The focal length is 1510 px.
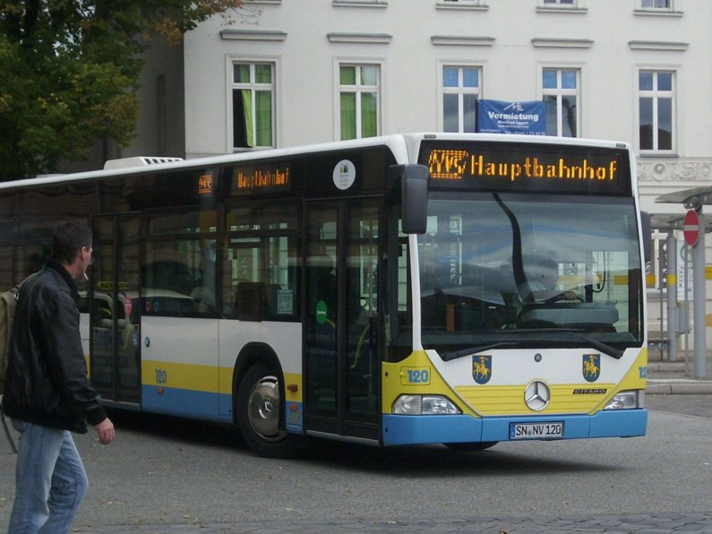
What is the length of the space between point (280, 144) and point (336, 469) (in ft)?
83.6

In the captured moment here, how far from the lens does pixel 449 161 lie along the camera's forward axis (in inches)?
492

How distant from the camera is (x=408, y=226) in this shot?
11.7m

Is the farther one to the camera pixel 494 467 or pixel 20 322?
pixel 494 467

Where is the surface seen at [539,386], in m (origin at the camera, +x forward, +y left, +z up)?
(12.61, -1.53, -1.00)

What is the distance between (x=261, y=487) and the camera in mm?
11699

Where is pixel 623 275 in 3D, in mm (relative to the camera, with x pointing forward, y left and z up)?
(13086, -2317, -74)

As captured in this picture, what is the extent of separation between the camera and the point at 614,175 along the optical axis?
1327cm

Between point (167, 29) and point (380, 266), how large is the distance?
22.4 m

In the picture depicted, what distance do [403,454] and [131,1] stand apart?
21473 mm

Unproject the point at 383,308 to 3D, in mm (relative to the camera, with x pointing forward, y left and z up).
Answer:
(12302, -226, -340)

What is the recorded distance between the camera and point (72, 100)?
32.1 metres

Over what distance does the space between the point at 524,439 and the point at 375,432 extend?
123cm

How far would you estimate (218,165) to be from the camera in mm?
14731

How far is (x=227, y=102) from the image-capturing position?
37.8 m

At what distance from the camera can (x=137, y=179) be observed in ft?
53.1

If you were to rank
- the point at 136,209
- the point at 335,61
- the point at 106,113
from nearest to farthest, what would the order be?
1. the point at 136,209
2. the point at 106,113
3. the point at 335,61

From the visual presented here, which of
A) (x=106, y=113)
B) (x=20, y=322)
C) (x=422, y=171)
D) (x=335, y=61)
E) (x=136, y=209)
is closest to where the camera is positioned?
(x=20, y=322)

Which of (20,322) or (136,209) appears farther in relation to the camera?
(136,209)

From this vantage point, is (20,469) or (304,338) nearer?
(20,469)

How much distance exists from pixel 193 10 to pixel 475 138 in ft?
76.1

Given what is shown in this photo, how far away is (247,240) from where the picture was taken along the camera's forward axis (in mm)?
14212

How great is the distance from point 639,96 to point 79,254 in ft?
114
